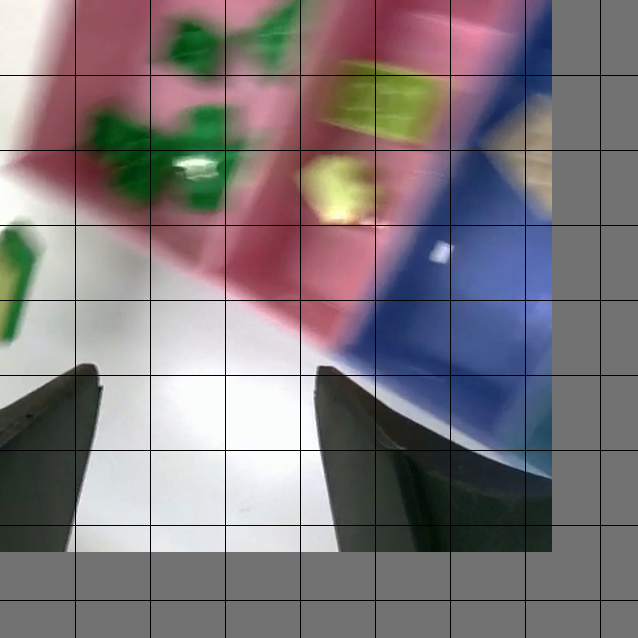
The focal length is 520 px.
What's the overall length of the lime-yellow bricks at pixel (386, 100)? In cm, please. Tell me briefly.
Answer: Best guess, 5.2 centimetres.
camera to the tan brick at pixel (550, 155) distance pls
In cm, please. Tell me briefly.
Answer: 23.5 centimetres, roughly.
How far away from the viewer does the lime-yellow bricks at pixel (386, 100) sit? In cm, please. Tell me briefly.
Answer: It's roughly 25.9 centimetres from the lens.
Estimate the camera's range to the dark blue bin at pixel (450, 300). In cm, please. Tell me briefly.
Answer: It's about 27.0 centimetres away.
